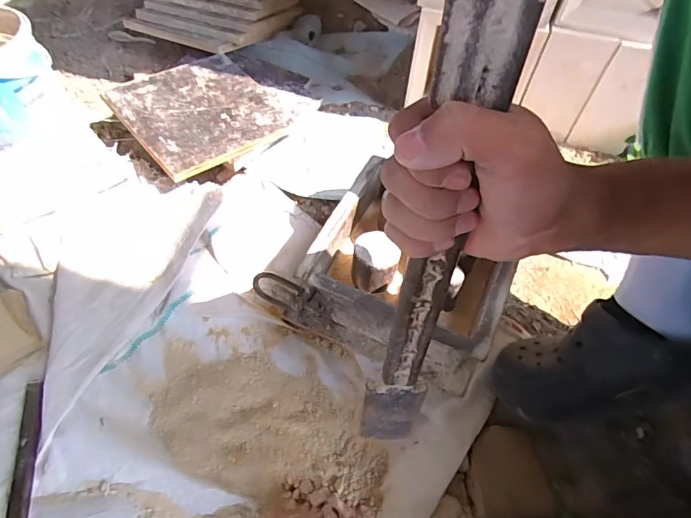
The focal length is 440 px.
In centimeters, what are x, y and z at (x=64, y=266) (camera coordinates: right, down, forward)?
(-38.6, 1.1, 60.6)

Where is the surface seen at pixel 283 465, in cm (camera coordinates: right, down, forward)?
(-7.0, 23.5, 50.0)

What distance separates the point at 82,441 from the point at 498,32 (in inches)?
22.13

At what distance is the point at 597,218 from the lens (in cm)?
22.6

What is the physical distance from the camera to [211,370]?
56.0 centimetres

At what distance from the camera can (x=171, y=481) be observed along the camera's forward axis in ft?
1.586

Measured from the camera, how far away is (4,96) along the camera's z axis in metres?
0.639

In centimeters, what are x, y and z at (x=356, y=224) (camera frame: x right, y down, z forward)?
(1.6, -4.8, 62.7)

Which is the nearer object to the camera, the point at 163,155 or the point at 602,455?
the point at 602,455

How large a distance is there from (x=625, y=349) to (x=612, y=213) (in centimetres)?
34.0

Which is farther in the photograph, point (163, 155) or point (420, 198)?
point (163, 155)

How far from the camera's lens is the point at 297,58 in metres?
0.908

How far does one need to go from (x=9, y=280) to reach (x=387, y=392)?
549 mm

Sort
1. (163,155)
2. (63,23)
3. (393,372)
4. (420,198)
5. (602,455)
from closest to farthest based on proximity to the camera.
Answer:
(420,198) → (393,372) → (602,455) → (163,155) → (63,23)

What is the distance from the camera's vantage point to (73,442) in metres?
0.493

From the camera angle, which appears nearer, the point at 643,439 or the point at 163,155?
the point at 643,439

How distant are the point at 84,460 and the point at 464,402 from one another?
44.4 cm

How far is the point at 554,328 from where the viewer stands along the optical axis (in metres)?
0.632

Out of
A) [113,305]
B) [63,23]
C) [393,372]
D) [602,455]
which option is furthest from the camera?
[63,23]

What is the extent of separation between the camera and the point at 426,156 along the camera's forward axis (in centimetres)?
18.7

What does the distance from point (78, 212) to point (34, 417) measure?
305 millimetres

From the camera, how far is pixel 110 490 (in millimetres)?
484

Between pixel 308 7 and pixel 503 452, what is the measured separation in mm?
987
